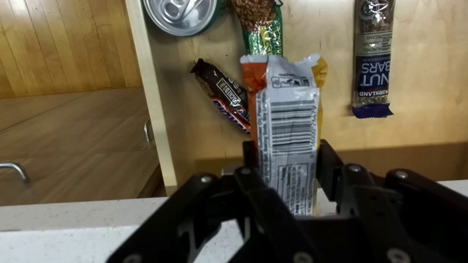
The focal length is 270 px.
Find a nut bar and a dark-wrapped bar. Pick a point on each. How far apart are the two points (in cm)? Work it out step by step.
Nut bar: at (372, 69), depth ≈ 28.6 cm
Dark-wrapped bar: at (224, 92), depth ≈ 29.4 cm
Difference across the image ≈ 16.1 cm
Depth difference = 29.4 - 28.6 = 0.8 cm
Straight-line distance = √(difference across the image² + depth difference²) = √(16.1² + 0.8²) = 16.1 cm
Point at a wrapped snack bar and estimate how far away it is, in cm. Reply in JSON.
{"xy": [289, 106], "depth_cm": 14.2}
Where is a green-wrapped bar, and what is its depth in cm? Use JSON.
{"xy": [264, 38], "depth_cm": 27.1}
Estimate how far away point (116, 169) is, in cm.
35.4
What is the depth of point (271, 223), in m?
0.083
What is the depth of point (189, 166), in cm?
31.5
